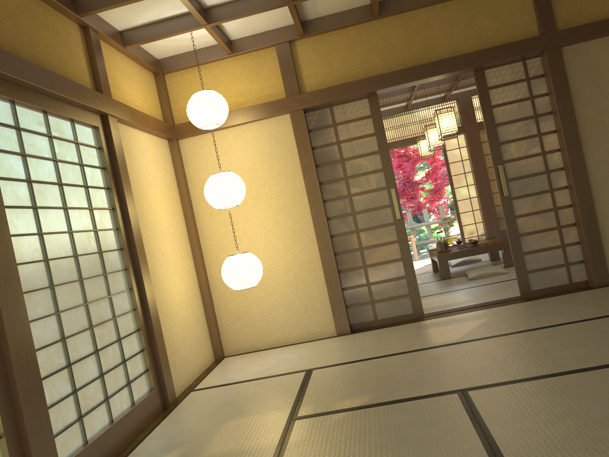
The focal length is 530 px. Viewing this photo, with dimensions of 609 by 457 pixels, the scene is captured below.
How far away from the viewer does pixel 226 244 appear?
17.3 ft

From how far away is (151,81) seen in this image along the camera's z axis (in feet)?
16.8

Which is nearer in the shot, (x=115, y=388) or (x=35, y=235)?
(x=35, y=235)

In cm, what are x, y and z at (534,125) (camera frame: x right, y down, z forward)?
(219, -98, 503)

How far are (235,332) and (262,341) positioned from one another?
0.29 m

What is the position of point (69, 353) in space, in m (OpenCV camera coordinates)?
(-1.32, 0.70, 2.97)

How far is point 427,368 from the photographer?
3536 millimetres

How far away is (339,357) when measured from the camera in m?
4.29

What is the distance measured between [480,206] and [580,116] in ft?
17.7

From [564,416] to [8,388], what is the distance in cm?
255

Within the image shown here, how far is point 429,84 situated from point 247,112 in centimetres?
452

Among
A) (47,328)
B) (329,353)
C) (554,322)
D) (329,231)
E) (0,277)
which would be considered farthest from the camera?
(329,231)

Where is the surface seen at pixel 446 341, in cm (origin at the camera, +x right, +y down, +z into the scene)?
(111, 88, 410)

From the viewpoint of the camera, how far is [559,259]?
16.5 ft

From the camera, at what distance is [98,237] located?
11.6 feet

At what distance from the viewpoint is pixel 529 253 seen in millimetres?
5061

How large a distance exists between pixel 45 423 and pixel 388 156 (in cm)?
374

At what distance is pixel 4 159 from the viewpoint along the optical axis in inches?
109

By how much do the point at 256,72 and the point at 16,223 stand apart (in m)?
3.05

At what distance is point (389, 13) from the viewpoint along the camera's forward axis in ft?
16.3

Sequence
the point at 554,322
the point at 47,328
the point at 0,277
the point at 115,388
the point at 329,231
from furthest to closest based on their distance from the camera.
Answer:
the point at 329,231
the point at 554,322
the point at 115,388
the point at 47,328
the point at 0,277

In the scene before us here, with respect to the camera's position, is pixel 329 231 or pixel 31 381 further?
pixel 329 231

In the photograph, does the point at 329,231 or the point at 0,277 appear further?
the point at 329,231
